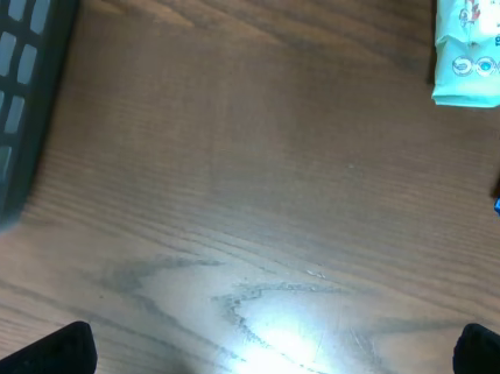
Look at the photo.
Prompt: how far to strafe and how far to raise or lower to aim at the green wipes packet seen at (x=491, y=30)
Response: 15.1 cm right, 7.0 cm up

